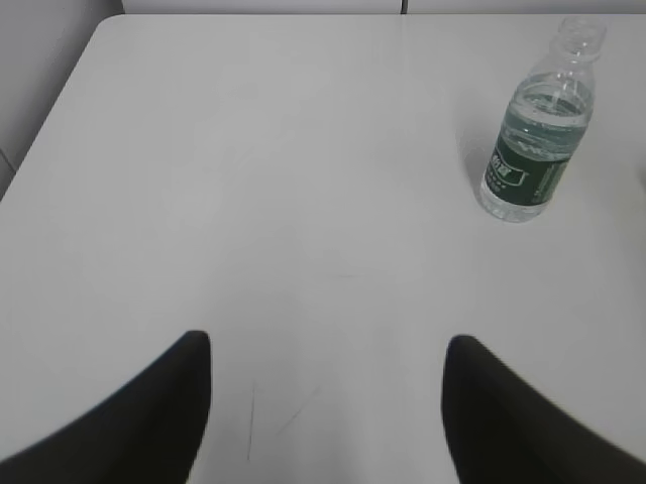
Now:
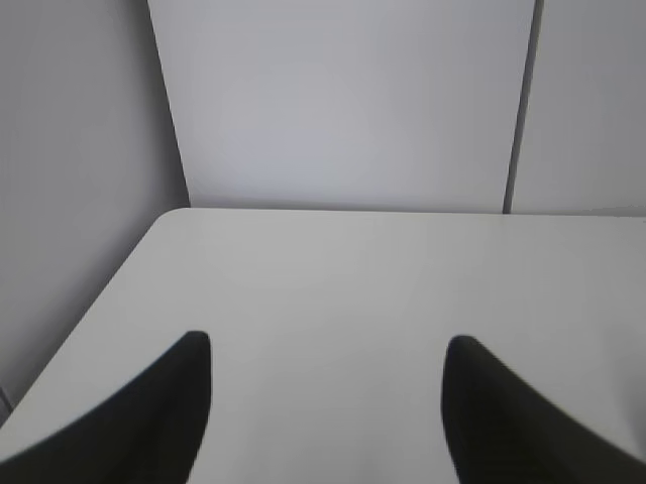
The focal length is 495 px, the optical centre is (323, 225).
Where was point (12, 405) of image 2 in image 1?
[17, 172]
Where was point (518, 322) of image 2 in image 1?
[402, 93]
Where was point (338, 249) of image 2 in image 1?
[267, 45]
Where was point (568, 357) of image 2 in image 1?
[433, 113]
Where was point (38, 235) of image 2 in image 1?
[6, 31]
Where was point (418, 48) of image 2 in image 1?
out of view
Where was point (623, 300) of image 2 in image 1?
[481, 74]
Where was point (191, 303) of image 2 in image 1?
[147, 90]
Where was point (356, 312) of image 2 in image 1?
[282, 92]
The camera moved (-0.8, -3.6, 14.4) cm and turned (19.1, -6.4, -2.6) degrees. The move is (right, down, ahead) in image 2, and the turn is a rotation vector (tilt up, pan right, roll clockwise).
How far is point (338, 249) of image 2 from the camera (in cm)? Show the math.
Same point in image 1: (267, 45)
Lens distortion: small
Without the rotation = (267, 45) rotated by (-19.1, 6.4, 2.6) degrees = (329, 217)
Parallax in y = 217 - 249 = -32 px
Pixels from centre = 217 - 225 = -8 px
Depth = (focal length * move down - pixels from centre * move ahead) / parallax = (495 * (-3.6) - (-8) * 14.4) / (-32) = (-1782 - (-115.2)) / (-32) = -1666.8 / (-32) = 52.1 cm
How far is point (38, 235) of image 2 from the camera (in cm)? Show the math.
Same point in image 1: (6, 31)
Lens distortion: small
Without the rotation = (6, 31) rotated by (-19.1, 6.4, 2.6) degrees = (102, 200)
Parallax in x = 102 - 38 = 64 px
Pixels from centre = 102 - 323 = -221 px
Depth = (focal length * move right - pixels from centre * move ahead) / parallax = (495 * (-0.8) - (-221) * 14.4) / 64 = (-396 - (-3182.4)) / 64 = 2786.4 / 64 = 43.5 cm
